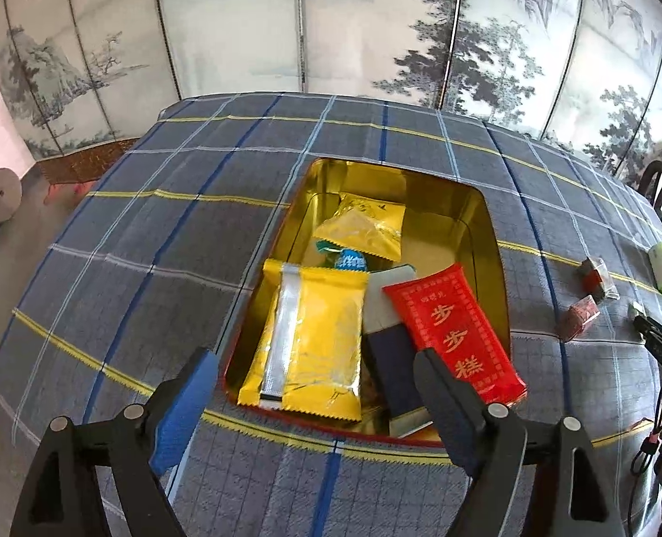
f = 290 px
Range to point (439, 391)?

0.083 m

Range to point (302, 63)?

0.836 m

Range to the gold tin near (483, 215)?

0.250 m

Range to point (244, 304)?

0.234 m

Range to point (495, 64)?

0.689 m

